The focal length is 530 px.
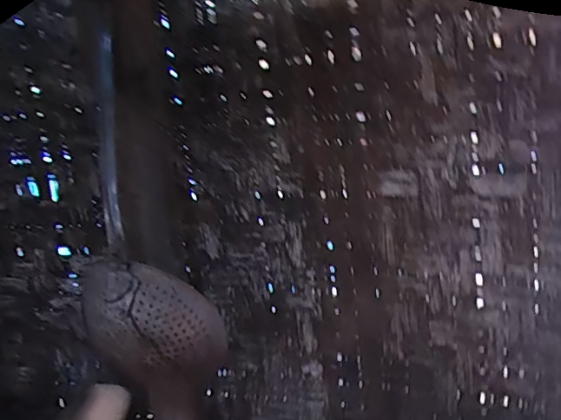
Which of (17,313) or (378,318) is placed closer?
(378,318)

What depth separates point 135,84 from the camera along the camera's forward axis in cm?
59.8

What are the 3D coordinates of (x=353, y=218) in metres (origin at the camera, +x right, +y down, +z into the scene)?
(0.097, 0.011, 0.710)

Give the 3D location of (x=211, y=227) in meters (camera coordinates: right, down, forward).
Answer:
(-0.099, 0.025, 0.760)

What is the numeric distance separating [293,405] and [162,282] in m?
0.35

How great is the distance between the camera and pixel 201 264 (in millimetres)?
793

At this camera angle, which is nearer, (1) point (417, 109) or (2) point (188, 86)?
(1) point (417, 109)

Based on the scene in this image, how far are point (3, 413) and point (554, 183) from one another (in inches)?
38.33

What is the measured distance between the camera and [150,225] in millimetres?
648

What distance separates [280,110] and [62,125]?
0.32m

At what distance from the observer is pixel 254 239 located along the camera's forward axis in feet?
2.45

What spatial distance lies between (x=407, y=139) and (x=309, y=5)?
0.679ft

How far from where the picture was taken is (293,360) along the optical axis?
2.604 feet

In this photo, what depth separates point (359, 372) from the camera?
0.76m

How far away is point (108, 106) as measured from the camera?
569 mm

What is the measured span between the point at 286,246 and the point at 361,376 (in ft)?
0.72

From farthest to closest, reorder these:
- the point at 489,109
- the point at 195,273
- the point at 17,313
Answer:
1. the point at 17,313
2. the point at 195,273
3. the point at 489,109

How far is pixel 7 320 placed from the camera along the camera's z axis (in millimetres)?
935

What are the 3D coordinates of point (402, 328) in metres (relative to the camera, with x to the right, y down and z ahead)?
(0.167, 0.162, 0.726)

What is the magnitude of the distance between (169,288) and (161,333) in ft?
0.17

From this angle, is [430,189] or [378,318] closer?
[430,189]

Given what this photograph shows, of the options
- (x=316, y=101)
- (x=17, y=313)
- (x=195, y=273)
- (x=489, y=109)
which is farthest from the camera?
(x=17, y=313)

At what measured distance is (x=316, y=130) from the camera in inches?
27.16
